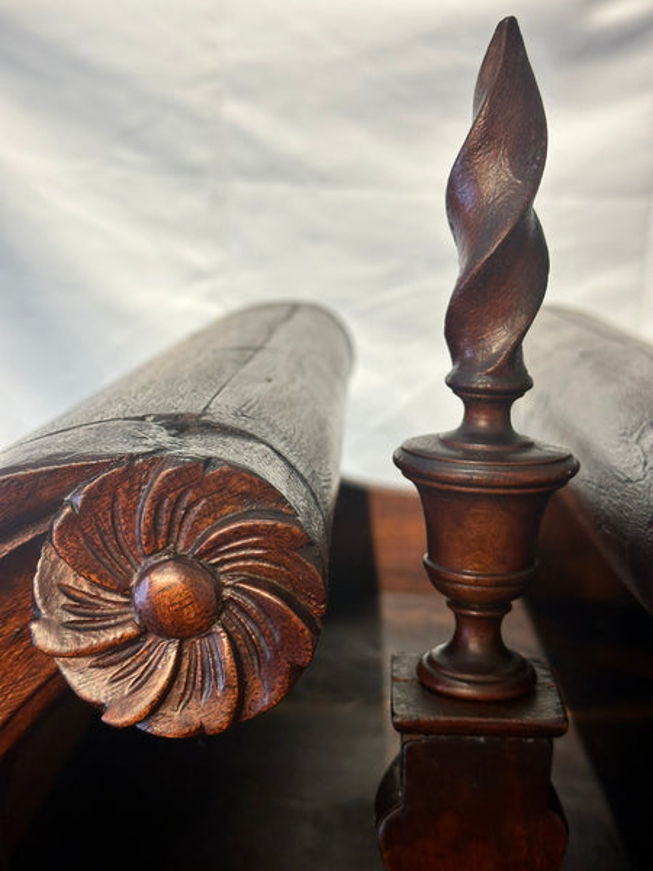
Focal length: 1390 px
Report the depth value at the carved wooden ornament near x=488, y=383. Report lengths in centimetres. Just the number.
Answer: 46.1
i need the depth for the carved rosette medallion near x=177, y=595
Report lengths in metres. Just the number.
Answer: 0.402
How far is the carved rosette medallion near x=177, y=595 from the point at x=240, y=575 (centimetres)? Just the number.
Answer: 1.9
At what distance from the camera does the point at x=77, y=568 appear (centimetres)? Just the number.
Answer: 40.6
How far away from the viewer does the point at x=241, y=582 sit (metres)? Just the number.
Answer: 0.409
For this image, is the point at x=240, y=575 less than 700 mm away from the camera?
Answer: Yes.
